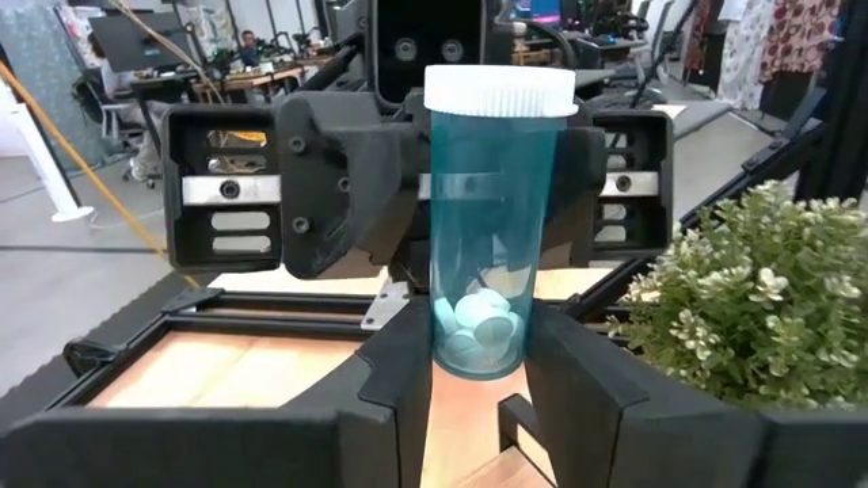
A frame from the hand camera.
1. How far is the blue medicine bottle at (495, 231) from where the picture was taken? Report lengths in cm.
The depth is 8.6 cm.
2. How should I move — left/right, up/down — so the gripper aims at the blue medicine bottle at (495, 231)? Report lengths in cm.
0.1 cm to the right and 2.9 cm up, roughly.
